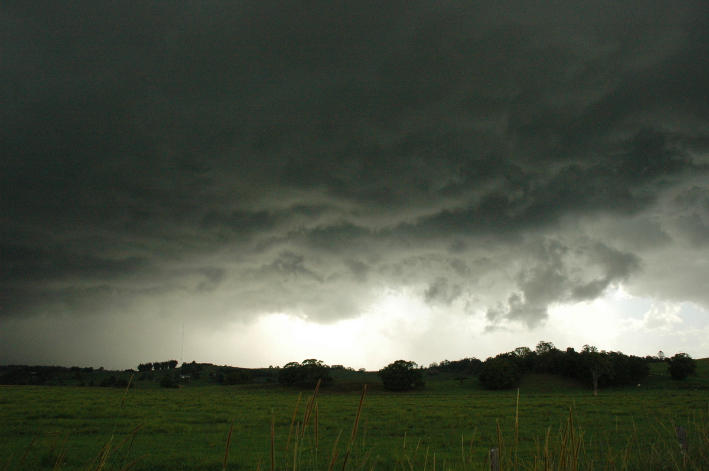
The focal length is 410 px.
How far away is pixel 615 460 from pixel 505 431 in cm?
1689

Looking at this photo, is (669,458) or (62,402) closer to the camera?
(669,458)

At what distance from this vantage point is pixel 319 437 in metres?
22.9

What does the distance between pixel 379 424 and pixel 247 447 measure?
457 inches

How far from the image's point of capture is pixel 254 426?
1086 inches

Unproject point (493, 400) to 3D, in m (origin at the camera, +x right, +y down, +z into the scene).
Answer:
(19.67, 23.44, 58.38)

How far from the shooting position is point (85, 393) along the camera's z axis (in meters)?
51.7

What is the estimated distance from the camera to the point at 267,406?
1693 inches

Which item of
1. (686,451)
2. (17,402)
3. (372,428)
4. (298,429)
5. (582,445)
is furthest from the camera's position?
(17,402)

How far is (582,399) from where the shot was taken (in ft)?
190

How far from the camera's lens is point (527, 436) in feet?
74.5

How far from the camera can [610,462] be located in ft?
16.3

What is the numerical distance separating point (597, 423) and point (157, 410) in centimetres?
3275

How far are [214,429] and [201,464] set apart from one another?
33.1 ft

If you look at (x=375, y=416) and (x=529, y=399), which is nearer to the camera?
(x=375, y=416)

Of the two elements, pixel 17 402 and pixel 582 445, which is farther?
pixel 17 402

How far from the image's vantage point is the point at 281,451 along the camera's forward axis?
57.3ft

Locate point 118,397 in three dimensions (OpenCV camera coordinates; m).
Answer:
(-26.01, 17.87, 45.31)

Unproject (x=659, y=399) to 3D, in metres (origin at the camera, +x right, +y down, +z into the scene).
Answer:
(37.92, 20.45, 51.09)

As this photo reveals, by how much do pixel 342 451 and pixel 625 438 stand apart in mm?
13590

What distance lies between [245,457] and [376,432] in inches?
384

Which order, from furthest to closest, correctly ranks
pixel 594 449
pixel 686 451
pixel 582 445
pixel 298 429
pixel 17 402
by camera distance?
pixel 17 402
pixel 594 449
pixel 686 451
pixel 582 445
pixel 298 429

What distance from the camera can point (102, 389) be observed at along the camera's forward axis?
255ft
